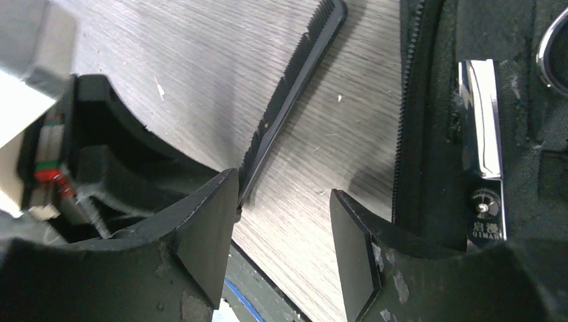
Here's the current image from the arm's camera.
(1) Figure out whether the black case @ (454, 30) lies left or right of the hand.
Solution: right
